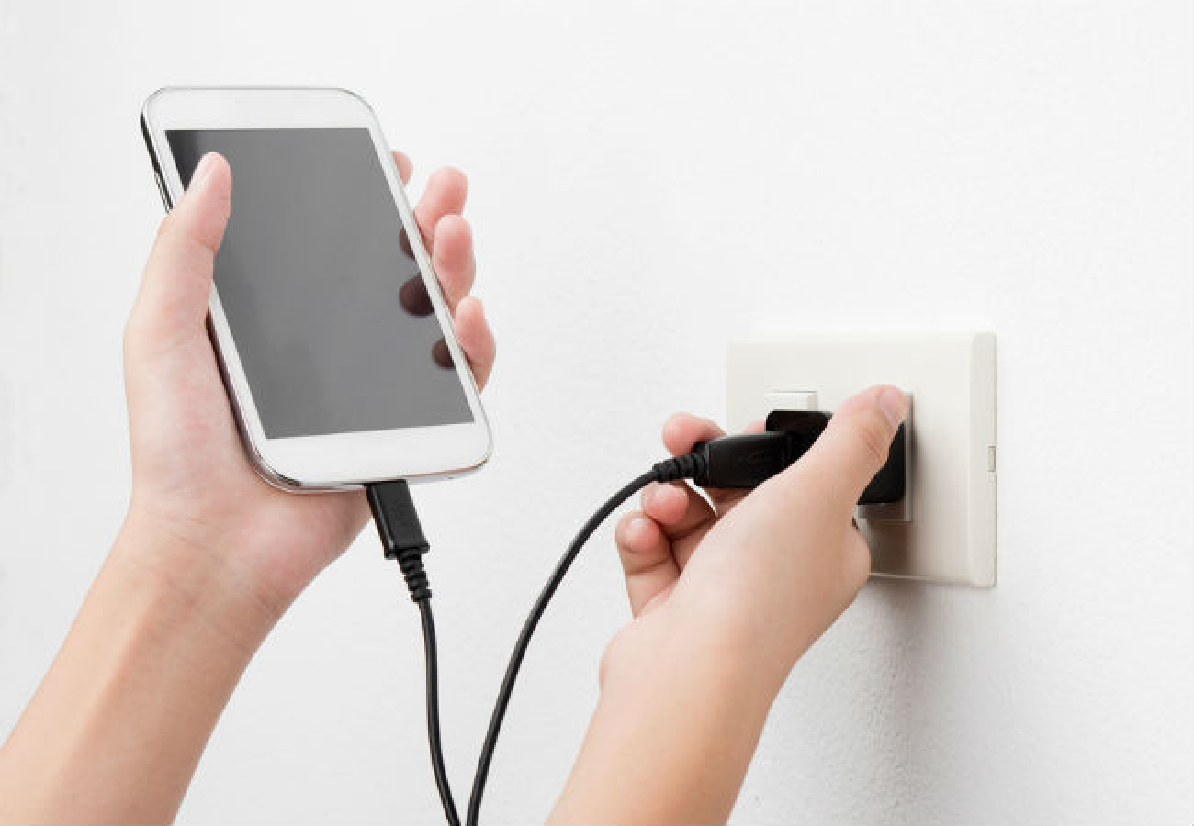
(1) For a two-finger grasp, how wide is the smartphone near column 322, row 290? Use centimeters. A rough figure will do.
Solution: Approximately 8 centimetres
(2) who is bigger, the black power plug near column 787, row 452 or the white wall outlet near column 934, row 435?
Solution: The white wall outlet
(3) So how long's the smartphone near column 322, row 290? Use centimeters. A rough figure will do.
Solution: Approximately 15 centimetres
